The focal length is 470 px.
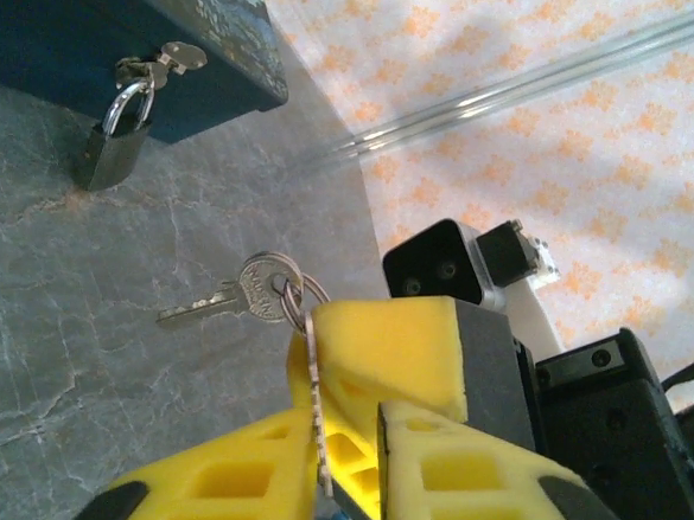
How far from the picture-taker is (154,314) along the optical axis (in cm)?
21.9

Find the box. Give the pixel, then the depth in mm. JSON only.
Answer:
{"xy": [70, 40], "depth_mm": 157}

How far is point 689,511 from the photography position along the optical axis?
105 mm

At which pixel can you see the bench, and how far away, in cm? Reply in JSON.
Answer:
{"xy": [94, 361], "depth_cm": 18.0}

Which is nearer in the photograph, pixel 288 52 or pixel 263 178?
pixel 263 178

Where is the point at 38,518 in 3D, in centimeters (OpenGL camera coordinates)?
(-9.6, -8.0, -14.5)

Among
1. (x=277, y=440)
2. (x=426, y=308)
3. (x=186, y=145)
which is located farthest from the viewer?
(x=186, y=145)

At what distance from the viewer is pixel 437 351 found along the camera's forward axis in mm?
106

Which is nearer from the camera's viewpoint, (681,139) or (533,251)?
(533,251)

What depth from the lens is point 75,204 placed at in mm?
192

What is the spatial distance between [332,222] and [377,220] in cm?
30.2

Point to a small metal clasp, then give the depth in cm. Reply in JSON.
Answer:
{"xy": [165, 57], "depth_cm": 17.5}

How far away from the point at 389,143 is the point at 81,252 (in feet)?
2.35

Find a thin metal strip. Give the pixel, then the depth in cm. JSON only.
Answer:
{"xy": [319, 409], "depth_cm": 8.8}

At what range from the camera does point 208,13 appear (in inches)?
7.21

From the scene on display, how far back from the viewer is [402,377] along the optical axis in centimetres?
10.1

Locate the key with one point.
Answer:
(218, 305)

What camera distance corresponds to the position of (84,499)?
6.32 inches

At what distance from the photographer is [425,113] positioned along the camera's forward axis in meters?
0.82

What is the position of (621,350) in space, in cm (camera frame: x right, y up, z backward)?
(8.5, -2.8, -14.4)

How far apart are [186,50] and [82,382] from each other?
130 millimetres

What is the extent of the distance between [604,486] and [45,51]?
21.8 cm
